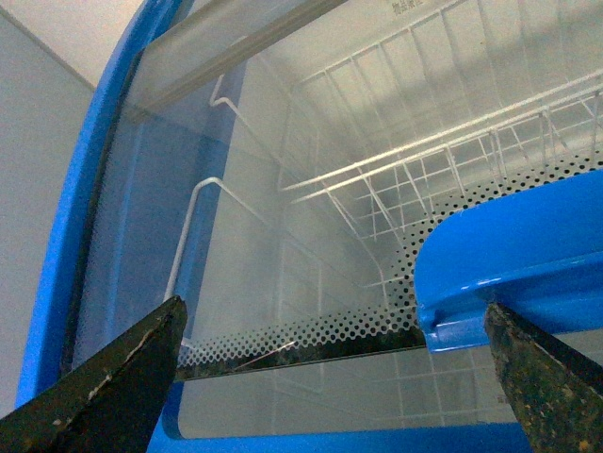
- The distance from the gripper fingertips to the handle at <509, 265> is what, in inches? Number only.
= 1.8
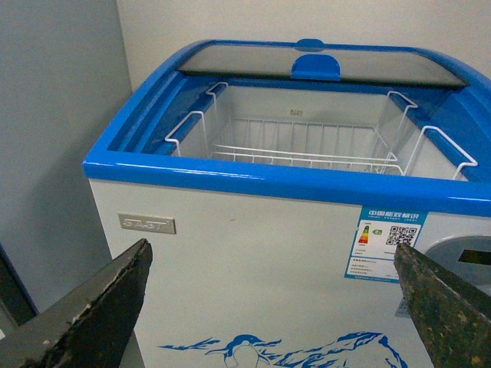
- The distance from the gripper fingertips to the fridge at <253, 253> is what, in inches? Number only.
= 10.7
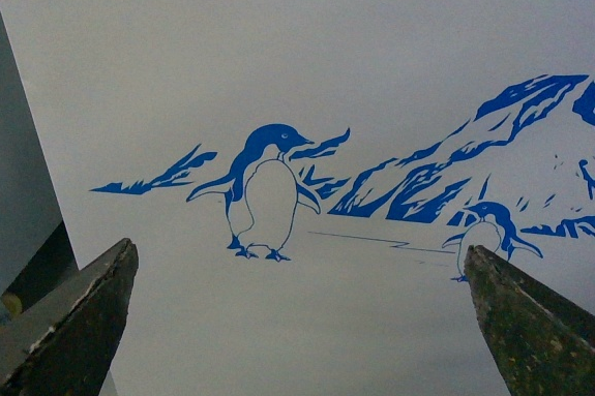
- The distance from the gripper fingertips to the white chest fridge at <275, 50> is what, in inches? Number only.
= 7.5
